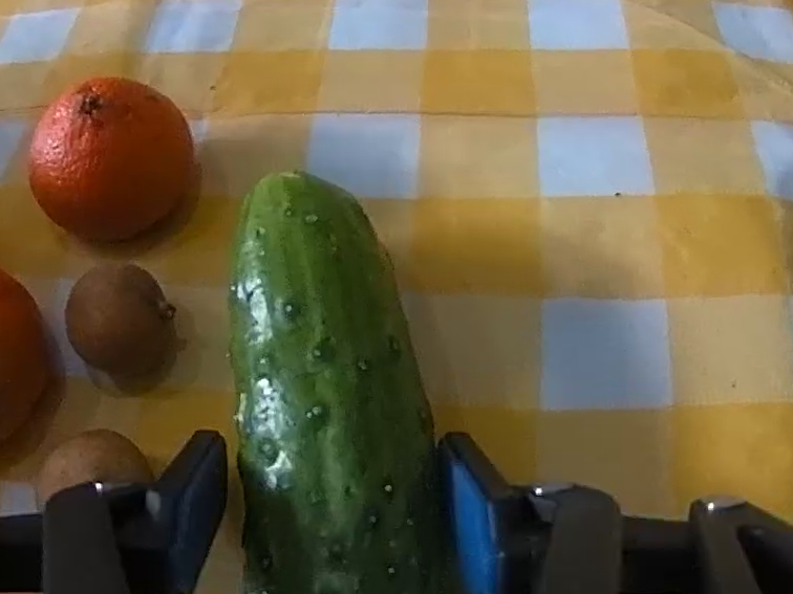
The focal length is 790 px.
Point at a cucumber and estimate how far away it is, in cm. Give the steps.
Position in the image: (329, 388)
Edges: (235, 415), (429, 403)
Span in the image = sqrt((429 - 235)^2 + (415 - 403)^2) = 194 px
Actual span ≈ 3.4 cm
Distance = focal length * actual span / span in the image = 790 * 3.4 / 194 = 13.8 cm
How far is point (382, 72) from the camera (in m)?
0.229
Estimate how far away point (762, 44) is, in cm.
21.7
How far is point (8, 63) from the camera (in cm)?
25.7
